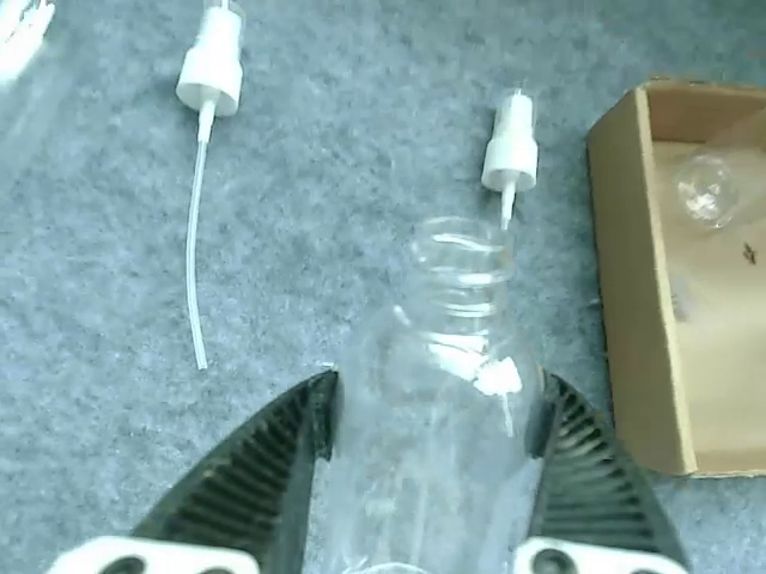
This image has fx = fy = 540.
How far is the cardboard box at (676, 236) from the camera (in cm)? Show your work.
Real size: about 15.6 cm
Edge pixels: (676, 79), (676, 475)
Size in the image = 475 - 79 = 396 px
Distance from the camera = focal length * real size / size in the image = 540 * 15.6 / 396 = 21.3 cm
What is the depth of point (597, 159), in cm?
24.3
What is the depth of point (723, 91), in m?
0.228
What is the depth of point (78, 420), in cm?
19.3
